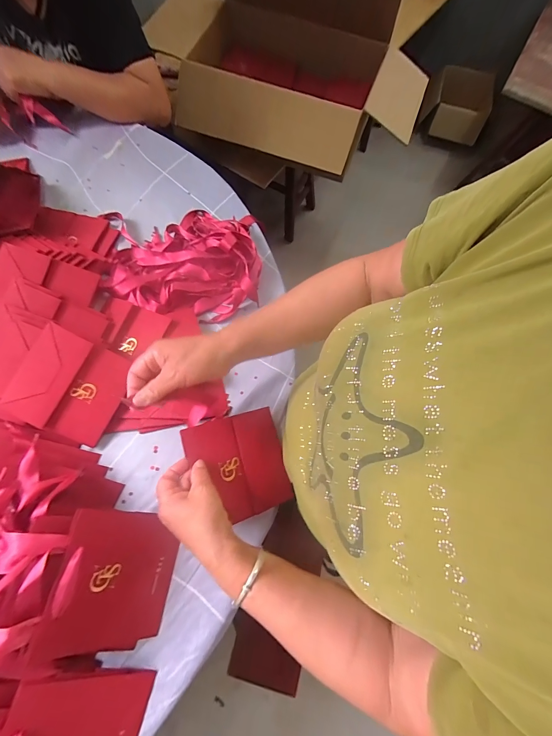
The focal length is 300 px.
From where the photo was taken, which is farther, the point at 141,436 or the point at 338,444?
the point at 141,436

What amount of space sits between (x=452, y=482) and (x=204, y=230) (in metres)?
0.59

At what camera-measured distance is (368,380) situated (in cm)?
23.5

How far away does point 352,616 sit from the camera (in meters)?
0.28

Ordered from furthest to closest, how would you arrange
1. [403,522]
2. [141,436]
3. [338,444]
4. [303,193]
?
1. [303,193]
2. [141,436]
3. [338,444]
4. [403,522]

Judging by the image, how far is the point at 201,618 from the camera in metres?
0.40

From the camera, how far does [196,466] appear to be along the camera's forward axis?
377mm

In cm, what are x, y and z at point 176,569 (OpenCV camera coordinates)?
(-13.7, 27.9, 41.3)

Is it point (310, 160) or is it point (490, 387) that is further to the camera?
point (310, 160)

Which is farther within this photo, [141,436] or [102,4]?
[102,4]

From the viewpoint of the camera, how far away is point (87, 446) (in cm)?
45.4

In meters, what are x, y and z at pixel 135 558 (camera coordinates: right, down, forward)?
(-0.180, 0.244, 0.383)

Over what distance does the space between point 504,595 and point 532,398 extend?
0.10m

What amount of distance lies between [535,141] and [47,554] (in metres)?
2.67

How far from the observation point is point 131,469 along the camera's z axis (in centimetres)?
45.4

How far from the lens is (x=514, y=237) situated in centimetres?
18.1

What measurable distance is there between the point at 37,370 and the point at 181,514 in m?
0.31

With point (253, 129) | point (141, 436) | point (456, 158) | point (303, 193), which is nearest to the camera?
point (141, 436)

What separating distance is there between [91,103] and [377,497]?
0.98 meters

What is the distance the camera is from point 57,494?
389mm

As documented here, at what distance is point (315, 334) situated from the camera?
1.203 ft

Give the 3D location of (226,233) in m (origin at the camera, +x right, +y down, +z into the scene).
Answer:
(-0.089, -0.242, 0.540)

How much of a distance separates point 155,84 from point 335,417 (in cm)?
92.6
